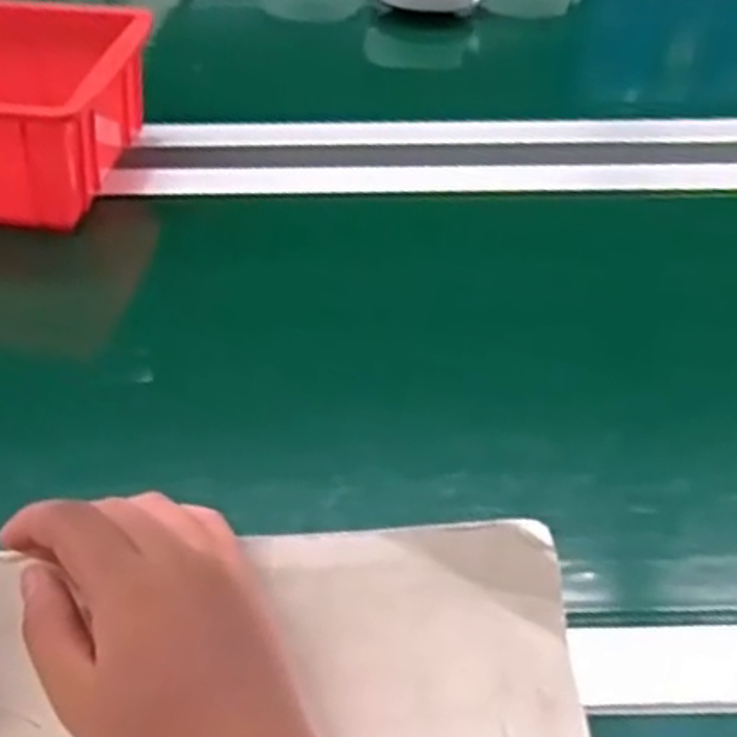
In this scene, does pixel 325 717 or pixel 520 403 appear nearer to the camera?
pixel 325 717

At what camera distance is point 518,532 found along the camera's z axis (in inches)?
15.05

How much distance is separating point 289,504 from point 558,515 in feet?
0.406

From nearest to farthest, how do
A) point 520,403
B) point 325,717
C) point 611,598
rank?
point 325,717 → point 611,598 → point 520,403

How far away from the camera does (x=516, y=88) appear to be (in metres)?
2.398

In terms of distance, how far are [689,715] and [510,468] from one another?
6.01 inches

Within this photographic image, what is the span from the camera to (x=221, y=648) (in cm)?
30.0

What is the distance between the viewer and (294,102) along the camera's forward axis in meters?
1.653

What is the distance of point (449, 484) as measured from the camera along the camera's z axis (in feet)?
1.623

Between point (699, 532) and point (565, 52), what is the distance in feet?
6.769

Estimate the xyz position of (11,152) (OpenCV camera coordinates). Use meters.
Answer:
(-0.224, -0.135, 0.628)

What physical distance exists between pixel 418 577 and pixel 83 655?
12.9 centimetres

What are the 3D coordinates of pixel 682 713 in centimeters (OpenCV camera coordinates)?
(11.5, 12.9, 38.9)

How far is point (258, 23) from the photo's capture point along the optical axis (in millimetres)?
1542

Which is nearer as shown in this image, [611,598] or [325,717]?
[325,717]

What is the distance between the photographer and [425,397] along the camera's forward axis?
55.5 cm

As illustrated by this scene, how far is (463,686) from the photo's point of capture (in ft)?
1.179

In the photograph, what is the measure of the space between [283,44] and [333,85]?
5.83 inches

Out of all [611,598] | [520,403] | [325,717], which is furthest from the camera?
[520,403]

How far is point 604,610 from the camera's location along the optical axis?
432 millimetres

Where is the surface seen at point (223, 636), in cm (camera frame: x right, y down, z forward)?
(-4.4, 8.2, 30.3)

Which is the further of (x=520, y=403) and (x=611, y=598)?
(x=520, y=403)
